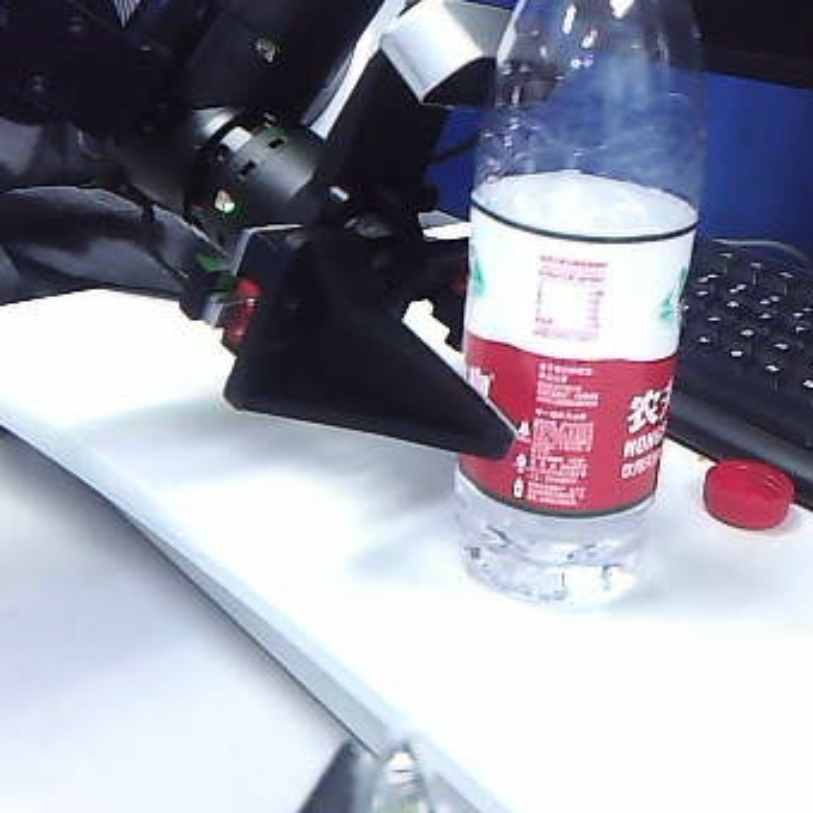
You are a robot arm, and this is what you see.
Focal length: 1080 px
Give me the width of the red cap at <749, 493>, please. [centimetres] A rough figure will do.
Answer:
3
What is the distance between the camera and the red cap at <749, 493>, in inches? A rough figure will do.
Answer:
16
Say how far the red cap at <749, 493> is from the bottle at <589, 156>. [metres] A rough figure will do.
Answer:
0.17
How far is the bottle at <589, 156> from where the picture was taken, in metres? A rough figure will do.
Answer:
0.29
